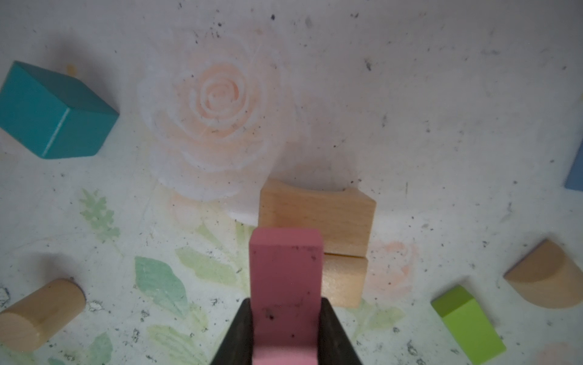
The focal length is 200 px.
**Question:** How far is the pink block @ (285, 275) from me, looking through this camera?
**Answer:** The pink block @ (285, 275) sits about 79 millimetres away.

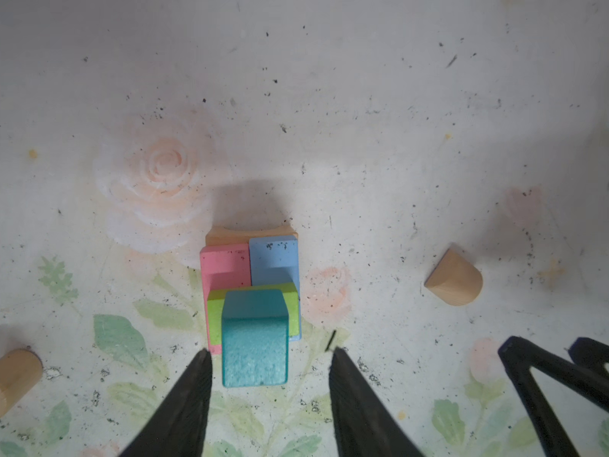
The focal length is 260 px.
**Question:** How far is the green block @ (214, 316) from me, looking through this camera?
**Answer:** The green block @ (214, 316) sits about 135 millimetres away.

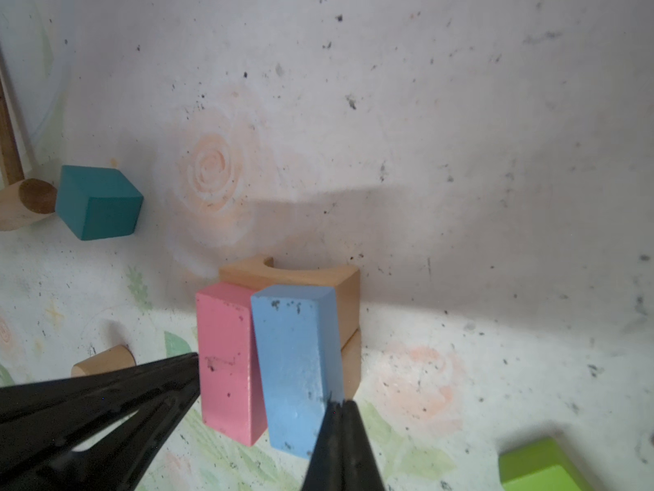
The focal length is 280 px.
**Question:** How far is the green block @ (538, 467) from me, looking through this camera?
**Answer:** The green block @ (538, 467) sits about 96 millimetres away.

